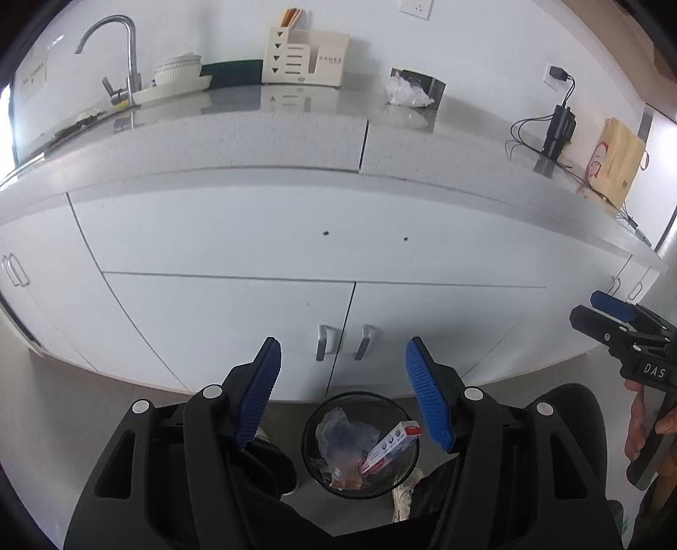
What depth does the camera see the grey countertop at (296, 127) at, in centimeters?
roughly 15.5 centimeters
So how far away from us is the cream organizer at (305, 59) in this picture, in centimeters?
roughly 41.4 centimeters
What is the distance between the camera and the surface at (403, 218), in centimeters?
roughly 23.3 centimeters
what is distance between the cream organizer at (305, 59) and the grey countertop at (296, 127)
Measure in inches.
roughly 18.1 inches
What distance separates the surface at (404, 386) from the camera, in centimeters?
roughly 57.1 centimeters
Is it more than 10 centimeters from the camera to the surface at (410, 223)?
yes
